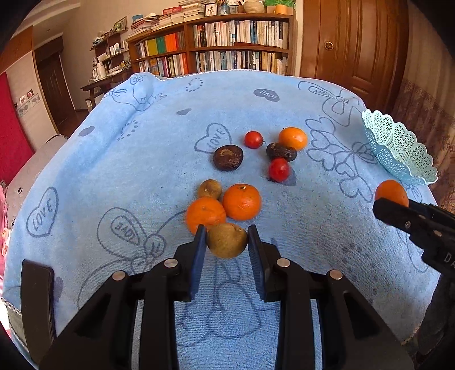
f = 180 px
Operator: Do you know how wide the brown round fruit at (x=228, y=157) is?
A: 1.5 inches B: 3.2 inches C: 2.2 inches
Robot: A
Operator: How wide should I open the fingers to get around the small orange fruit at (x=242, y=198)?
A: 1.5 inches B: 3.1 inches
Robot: A
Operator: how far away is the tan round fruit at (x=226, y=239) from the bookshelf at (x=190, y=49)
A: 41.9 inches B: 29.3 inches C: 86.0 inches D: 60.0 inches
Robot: D
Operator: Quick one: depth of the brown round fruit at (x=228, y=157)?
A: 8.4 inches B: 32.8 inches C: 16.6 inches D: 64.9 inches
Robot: A
